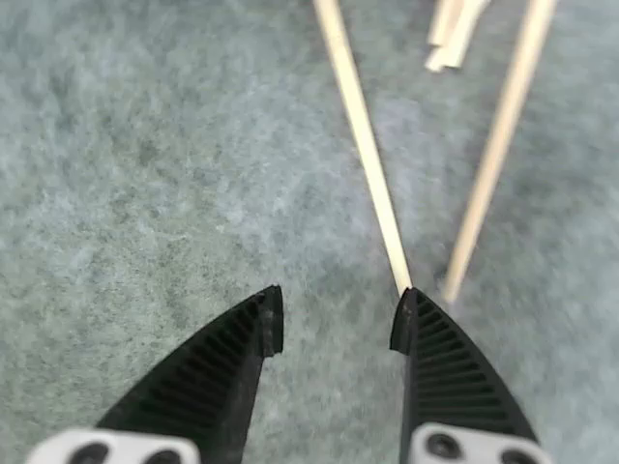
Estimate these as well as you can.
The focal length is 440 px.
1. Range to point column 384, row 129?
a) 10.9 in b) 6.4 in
b
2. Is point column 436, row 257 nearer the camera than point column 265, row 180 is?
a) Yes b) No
b
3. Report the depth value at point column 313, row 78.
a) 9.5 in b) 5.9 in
b
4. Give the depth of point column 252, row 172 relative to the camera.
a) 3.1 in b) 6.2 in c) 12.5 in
b
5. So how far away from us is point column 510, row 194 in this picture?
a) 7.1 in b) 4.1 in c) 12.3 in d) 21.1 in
a
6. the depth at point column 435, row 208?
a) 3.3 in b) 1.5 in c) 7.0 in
c
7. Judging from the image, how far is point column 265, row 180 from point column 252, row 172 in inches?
0.2 in
